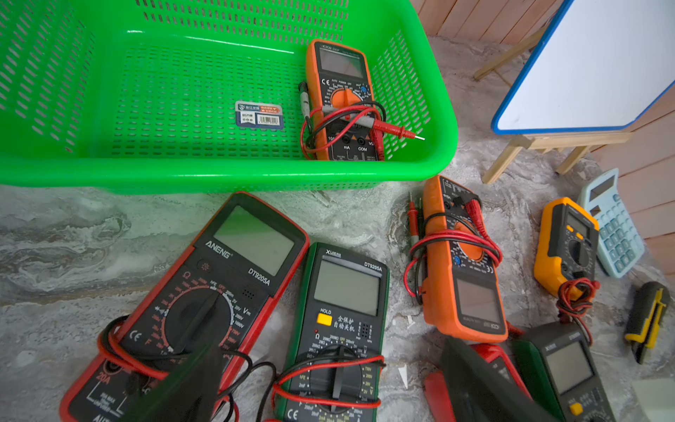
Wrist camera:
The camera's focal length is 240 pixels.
Which way in the image would the orange multimeter at column 338, row 75 need to slide to cover the orange-cased black-faced multimeter at column 568, row 235, right or left?
(A) left (B) right
Answer:
B
Which of the image's two halves, right or left, should you print if you want the red-framed multimeter at column 214, row 299 out of the print?
(A) right (B) left
Answer:
A
So that the arms' paths don't cross, which object should the right-hand arm in the image handle, the orange multimeter at column 338, row 75 or the orange-cased black-faced multimeter at column 568, row 235?
(A) the orange multimeter (B) the orange-cased black-faced multimeter
Answer:
B
If a photographer sorted just the red-cased meter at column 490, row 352 and the orange-cased black-faced multimeter at column 568, row 235 into near and far layers, would the red-cased meter go in the foreground or the background?
(A) the background (B) the foreground
Answer:
B
If an object at the centre and the red-framed multimeter at column 214, row 299 were listed from right to left, would the red-framed multimeter at column 214, row 299 be listed after or before the centre object?
(A) before (B) after
Answer:
B
In a left-to-right scan of the image, is the red-cased meter met before or after the midpoint?
(A) before (B) after
Answer:
B
